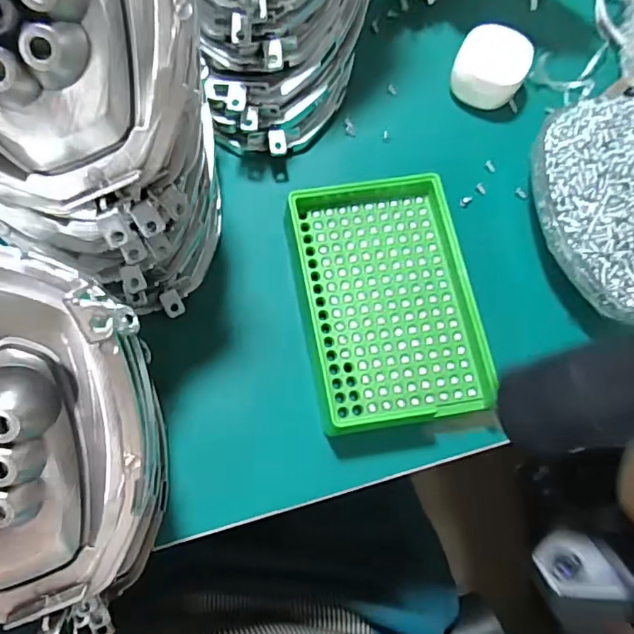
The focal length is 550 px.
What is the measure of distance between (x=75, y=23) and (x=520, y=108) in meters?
0.306

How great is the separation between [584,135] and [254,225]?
0.197 metres

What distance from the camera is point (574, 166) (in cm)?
33.4

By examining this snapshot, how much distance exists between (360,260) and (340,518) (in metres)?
0.274

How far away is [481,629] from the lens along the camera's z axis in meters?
0.458

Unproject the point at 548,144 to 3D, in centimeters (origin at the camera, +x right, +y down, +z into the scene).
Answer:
(13.1, -9.8, 34.1)

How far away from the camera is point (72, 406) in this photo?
0.617 feet

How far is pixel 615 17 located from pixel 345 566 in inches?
18.30

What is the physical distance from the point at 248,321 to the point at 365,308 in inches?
2.65

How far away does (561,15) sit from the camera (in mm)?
422

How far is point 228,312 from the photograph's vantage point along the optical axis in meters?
0.317

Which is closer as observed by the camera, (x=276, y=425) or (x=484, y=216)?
(x=276, y=425)

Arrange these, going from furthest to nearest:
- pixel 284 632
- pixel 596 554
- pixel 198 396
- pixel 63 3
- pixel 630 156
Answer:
pixel 284 632 → pixel 630 156 → pixel 198 396 → pixel 596 554 → pixel 63 3

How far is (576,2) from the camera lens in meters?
0.426

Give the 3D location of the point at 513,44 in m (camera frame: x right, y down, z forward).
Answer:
(0.120, -0.169, 0.372)

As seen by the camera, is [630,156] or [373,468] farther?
[630,156]

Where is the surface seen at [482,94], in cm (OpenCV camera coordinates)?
(10.2, -13.9, 37.2)

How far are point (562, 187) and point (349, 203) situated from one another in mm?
118

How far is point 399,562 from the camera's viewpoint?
1.562 feet

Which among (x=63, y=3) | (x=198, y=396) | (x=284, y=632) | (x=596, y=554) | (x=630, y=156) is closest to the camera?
(x=63, y=3)

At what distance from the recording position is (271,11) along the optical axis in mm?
299

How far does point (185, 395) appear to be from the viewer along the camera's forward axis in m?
0.296
